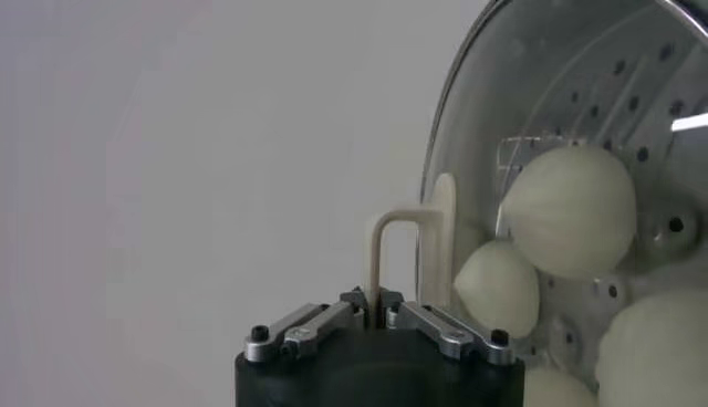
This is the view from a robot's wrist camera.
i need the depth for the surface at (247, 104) 482 mm.
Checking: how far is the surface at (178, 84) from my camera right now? 463 mm.
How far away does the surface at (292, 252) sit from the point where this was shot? 525 mm.
